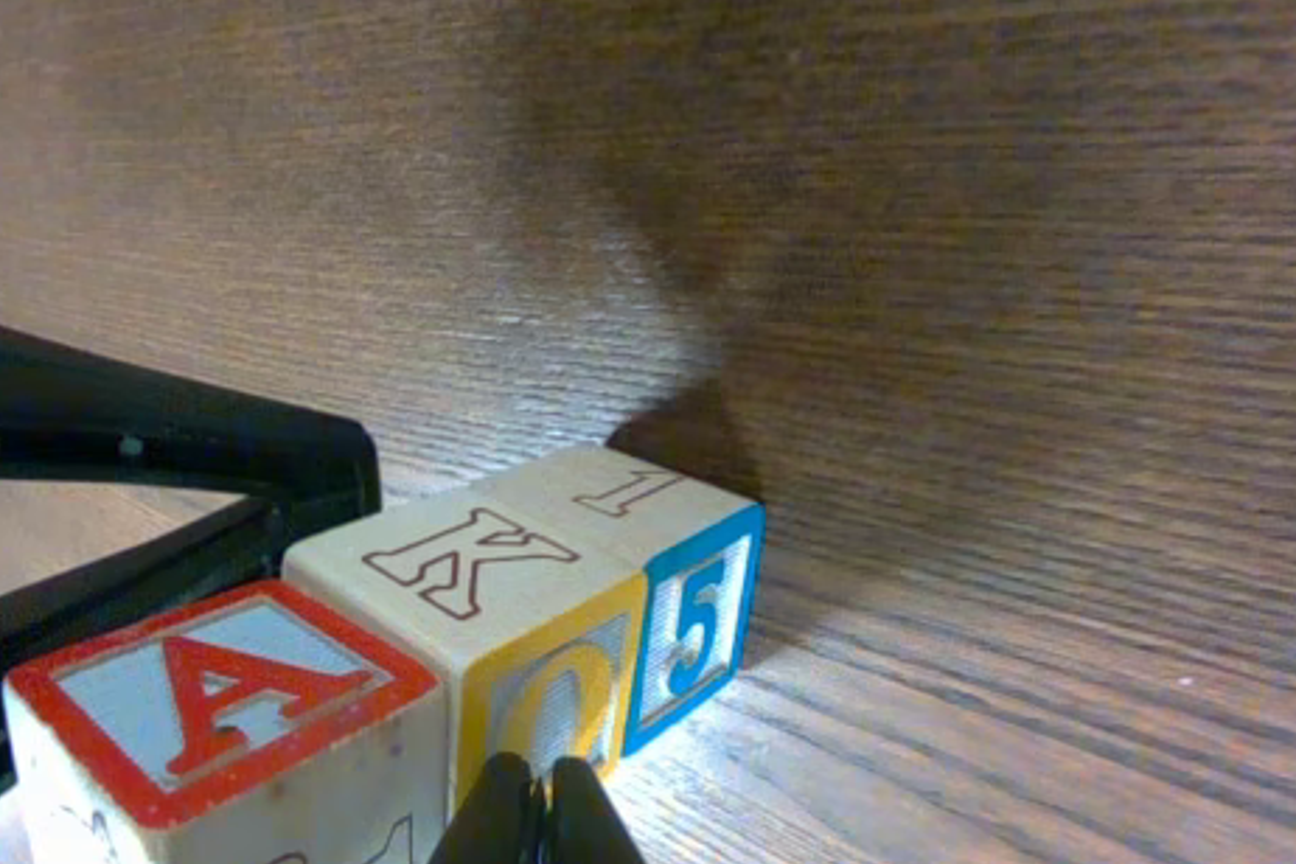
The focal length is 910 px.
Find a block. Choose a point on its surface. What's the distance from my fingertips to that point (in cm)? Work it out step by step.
Where the fingertips would meet: pixel (531, 799), depth: about 9.5 cm
Block: pixel (234, 730), depth: about 8.0 cm
Forward = object depth - fingertip depth = 8.0 - 9.5 = -1.5 cm
Right of the fingertips: about -2.6 cm
Down from the fingertips: about -1.1 cm
Distance = sqrt(forward^2 + right^2 + down^2) = sqrt((-1.5)^2 + (-2.6)^2 + (-1.1)^2) = 3.2 cm
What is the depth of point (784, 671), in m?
0.133
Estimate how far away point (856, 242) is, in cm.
11.2
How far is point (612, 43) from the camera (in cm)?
12.9
